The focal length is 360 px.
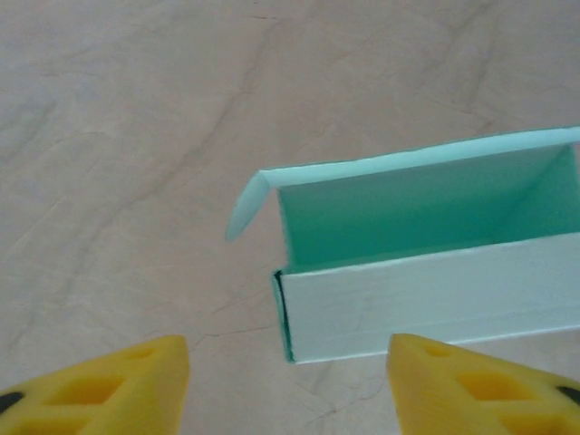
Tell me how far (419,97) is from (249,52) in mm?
141

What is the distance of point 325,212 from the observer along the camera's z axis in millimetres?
198

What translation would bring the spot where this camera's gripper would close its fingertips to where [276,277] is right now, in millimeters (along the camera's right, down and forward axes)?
(-4, -9, 66)

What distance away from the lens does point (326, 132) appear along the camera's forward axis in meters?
0.28

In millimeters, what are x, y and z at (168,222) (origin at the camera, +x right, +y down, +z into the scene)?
(-90, 3, 273)

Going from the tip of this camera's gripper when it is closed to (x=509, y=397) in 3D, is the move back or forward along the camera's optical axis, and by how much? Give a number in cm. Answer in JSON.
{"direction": "back", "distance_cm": 2.6}

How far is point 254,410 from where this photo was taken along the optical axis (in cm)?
24.6

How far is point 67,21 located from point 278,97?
206 millimetres

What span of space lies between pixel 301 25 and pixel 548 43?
0.19 metres

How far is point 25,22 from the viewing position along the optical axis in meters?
0.32

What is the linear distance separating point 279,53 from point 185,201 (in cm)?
14.3

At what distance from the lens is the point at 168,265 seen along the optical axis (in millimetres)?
268

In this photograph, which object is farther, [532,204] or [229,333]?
[229,333]

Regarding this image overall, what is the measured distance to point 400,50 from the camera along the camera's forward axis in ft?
0.92

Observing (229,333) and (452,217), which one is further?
(229,333)

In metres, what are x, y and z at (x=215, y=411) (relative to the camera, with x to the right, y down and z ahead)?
(-0.049, 0.135, 0.247)

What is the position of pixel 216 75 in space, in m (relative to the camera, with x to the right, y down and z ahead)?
(-0.056, -0.117, 0.291)

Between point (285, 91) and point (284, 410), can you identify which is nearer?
point (284, 410)

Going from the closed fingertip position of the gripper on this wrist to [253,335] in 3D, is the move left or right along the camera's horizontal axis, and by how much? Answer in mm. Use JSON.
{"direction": "left", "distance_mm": 23}

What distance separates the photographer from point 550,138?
0.16 meters

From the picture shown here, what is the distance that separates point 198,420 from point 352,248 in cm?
16.1

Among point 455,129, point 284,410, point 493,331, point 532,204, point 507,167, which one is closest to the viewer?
point 493,331

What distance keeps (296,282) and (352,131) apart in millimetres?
158

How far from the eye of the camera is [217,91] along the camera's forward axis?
0.945 feet

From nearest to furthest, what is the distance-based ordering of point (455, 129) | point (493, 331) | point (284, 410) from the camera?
point (493, 331), point (284, 410), point (455, 129)

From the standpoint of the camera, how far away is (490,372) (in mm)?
70

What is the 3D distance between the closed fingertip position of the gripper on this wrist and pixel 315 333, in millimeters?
63
